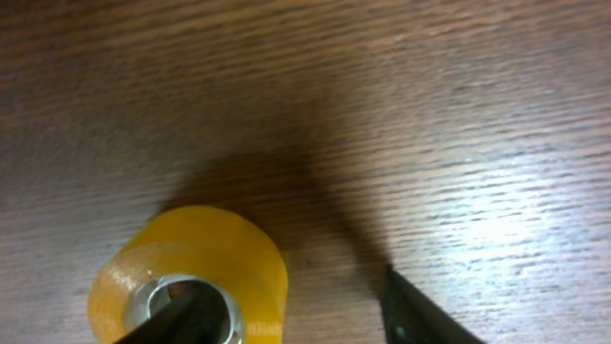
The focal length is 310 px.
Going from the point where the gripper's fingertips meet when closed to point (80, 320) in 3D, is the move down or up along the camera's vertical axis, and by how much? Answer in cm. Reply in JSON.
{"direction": "down", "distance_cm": 1.8}

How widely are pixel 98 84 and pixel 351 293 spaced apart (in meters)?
0.094

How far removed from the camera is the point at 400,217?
0.088 metres

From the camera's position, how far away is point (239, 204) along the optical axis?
9.0cm

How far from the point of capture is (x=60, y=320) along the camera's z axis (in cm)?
10.9

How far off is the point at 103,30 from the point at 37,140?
38mm

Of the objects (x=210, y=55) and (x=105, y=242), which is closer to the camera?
(x=210, y=55)

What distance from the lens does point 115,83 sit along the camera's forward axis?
0.262ft

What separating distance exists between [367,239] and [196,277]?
48 mm

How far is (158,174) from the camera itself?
3.46 inches

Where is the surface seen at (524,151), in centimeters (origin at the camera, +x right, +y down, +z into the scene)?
(5.8, -0.5, 8.0)

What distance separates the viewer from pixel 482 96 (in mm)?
76

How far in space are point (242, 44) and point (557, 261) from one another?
4.22 inches

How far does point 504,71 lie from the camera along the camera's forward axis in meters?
0.074

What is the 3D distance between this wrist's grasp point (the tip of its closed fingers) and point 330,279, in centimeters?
0.9

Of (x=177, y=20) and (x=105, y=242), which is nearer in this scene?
(x=177, y=20)

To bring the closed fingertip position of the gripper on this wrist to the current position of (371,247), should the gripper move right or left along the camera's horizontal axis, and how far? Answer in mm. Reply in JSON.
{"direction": "right", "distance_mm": 21}

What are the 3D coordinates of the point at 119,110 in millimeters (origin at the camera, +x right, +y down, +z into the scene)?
(-49, -16, 82)

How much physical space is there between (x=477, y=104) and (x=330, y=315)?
0.253 ft

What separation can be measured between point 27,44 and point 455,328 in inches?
4.71

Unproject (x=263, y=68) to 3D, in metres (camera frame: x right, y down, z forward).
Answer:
(-0.010, -0.025, 0.077)

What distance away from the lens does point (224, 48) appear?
2.97 inches

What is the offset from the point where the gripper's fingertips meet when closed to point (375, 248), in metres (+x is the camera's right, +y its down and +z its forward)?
(0.022, -0.012, -0.003)

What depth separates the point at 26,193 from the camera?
93 millimetres
